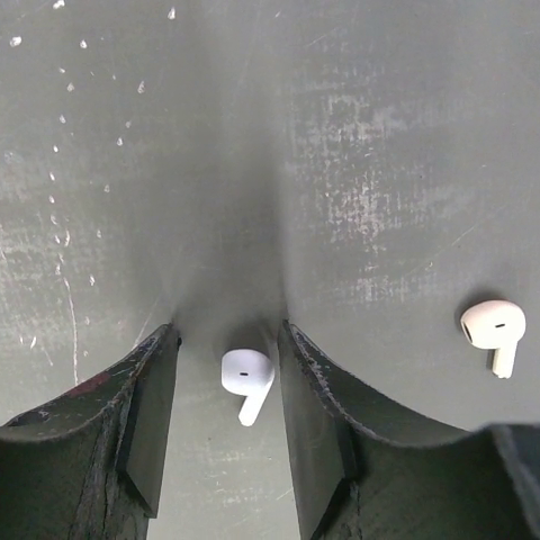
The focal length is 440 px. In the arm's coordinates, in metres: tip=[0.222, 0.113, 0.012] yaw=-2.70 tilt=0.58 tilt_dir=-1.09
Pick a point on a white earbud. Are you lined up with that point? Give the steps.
White earbud: at (248, 371)
Where the gripper would land: (228, 331)
Gap right in the image ≈ 0.007 m
Gap up in the image ≈ -0.013 m
Image right, in the arm's axes = (cos(yaw), sin(yaw)) = (cos(-2.70), sin(-2.70)) = (-0.904, -0.427)
Image up, in the arm's axes = (-sin(yaw), cos(yaw)) = (0.427, -0.904)
Move = gap right × image right + gap up × image up = 0.007 × (-0.904, -0.427) + (-0.013) × (0.427, -0.904) = (-0.012, 0.009) m
New position = tip + move = (0.222, 0.113) + (-0.012, 0.009) = (0.210, 0.122) m
Distance to move = √((-0.012)² + 0.009²) = 0.015 m
Lined up (within 0.02 m)? 0.015 < 0.02, so yes
